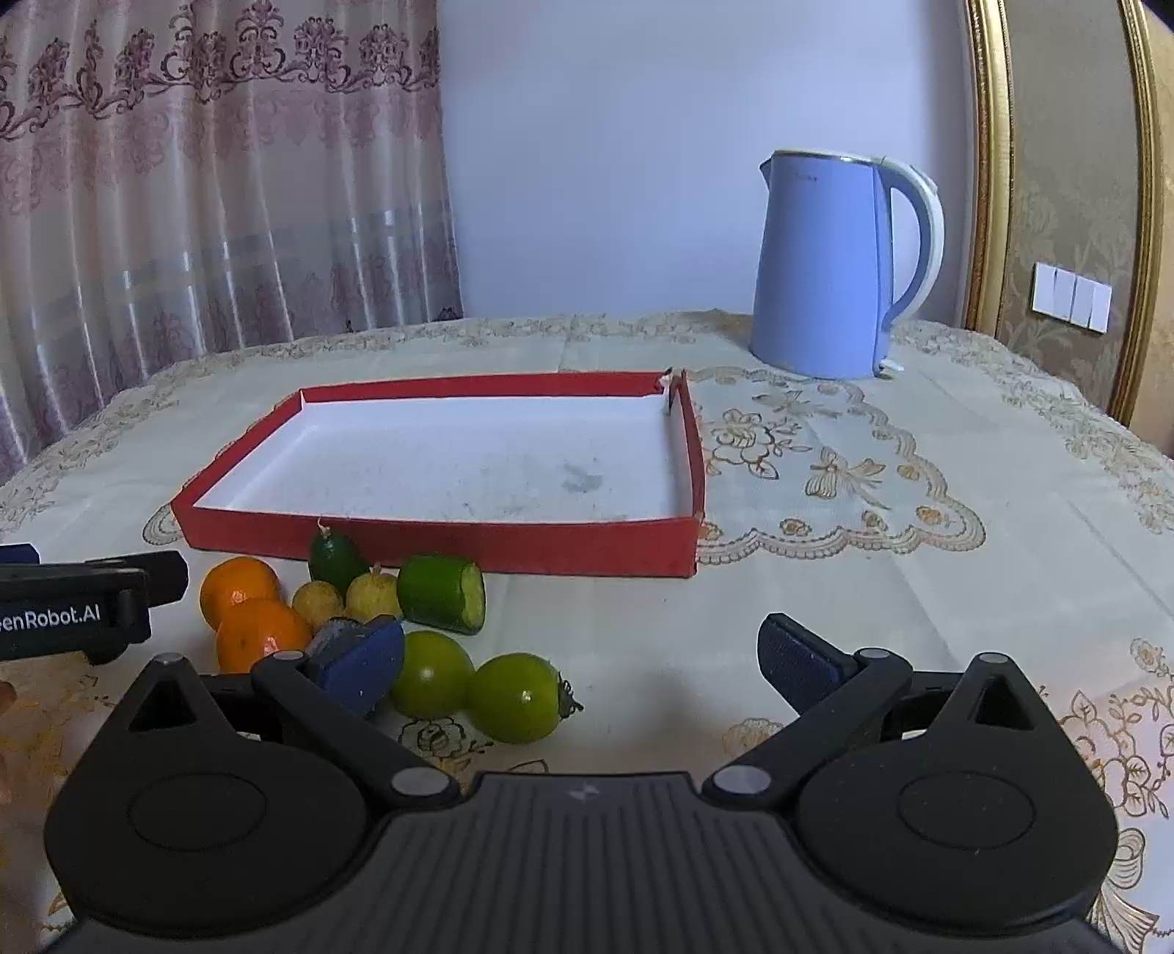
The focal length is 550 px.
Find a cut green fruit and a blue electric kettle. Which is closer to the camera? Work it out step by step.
Cut green fruit: at (442, 591), depth ≈ 22.4 cm
Blue electric kettle: at (825, 310), depth ≈ 48.0 cm
Compare the depths: 22.4 < 48.0
Answer: cut green fruit
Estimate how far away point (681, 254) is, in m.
1.126
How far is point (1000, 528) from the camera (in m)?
0.279
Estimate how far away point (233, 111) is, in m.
0.728
